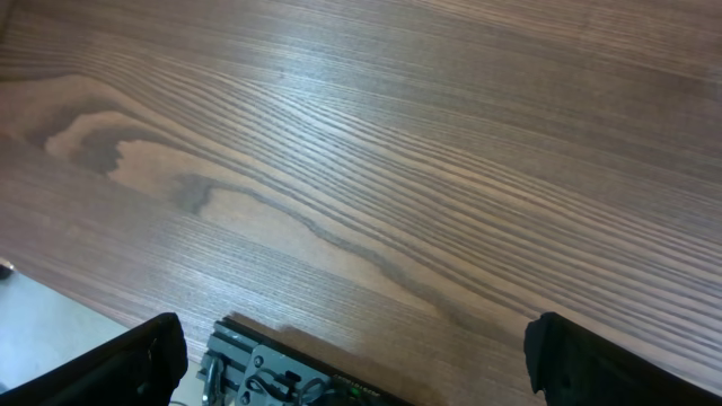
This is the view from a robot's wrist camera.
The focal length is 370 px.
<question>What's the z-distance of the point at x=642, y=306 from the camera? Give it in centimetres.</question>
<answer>30.2</answer>
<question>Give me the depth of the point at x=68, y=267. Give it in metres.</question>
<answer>0.410</answer>
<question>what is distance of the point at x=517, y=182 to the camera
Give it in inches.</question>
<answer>12.8</answer>
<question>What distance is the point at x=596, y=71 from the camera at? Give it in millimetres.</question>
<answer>319</answer>
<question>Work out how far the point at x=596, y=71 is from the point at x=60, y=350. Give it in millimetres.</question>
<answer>619</answer>
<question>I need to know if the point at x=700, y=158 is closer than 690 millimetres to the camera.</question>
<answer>Yes</answer>
